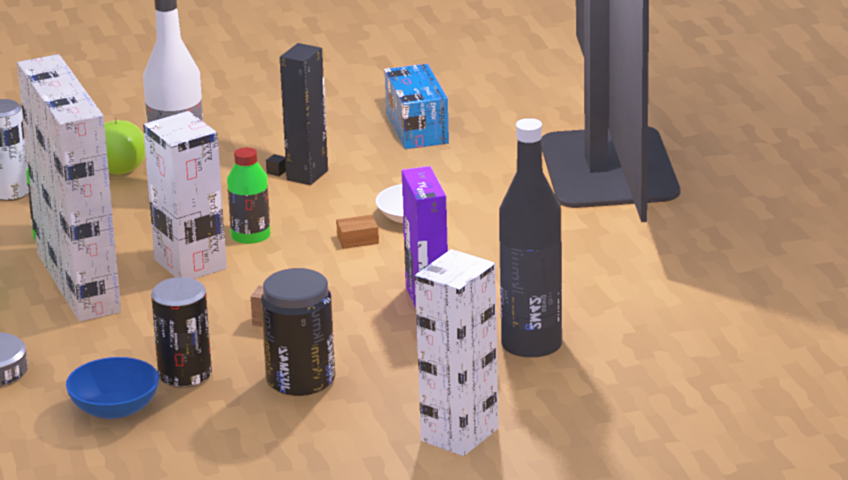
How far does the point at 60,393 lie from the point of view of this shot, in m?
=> 3.47m.
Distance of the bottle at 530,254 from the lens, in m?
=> 3.44m.
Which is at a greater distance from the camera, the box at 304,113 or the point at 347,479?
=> The box at 304,113.
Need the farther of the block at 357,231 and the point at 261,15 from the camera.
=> The point at 261,15.
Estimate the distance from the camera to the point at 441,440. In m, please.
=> 3.33m.
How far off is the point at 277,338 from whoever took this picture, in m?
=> 3.41m.
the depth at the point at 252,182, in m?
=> 3.75m.
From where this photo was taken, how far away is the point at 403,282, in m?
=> 3.69m.
